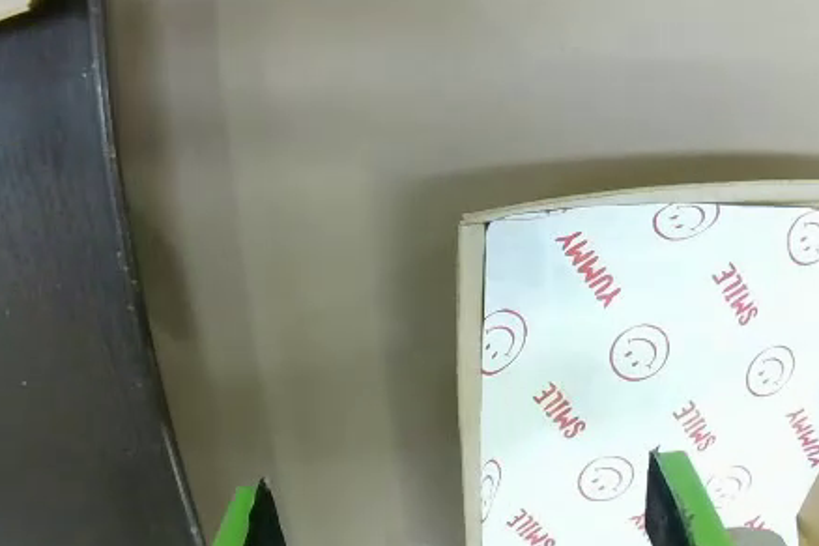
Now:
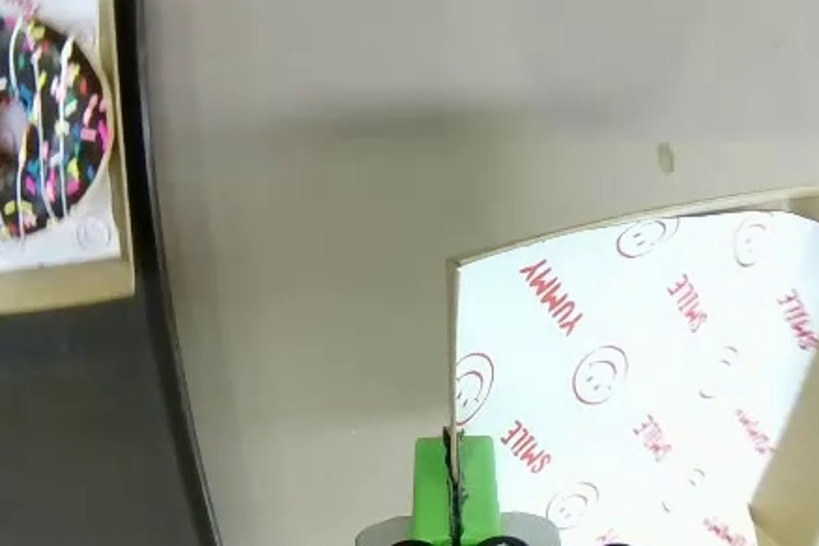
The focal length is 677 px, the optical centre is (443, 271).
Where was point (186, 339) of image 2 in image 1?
[156, 148]
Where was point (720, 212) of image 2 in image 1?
moved
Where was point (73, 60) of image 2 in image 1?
out of view
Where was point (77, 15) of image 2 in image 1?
out of view
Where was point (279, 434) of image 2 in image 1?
[324, 345]
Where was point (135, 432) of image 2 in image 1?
[67, 327]
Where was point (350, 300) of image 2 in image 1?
[476, 77]
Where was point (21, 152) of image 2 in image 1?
out of view
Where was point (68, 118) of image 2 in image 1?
out of view
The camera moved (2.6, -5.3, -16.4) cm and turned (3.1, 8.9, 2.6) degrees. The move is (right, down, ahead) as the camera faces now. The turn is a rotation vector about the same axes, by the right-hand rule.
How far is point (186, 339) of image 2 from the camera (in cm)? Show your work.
Match in image 1: (156, 148)
Lens distortion: too large to triangulate
Depth ≈ 31.4 cm
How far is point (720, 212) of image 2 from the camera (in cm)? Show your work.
Match in image 1: it moved, so can't triangulate
Depth ≈ 15.1 cm
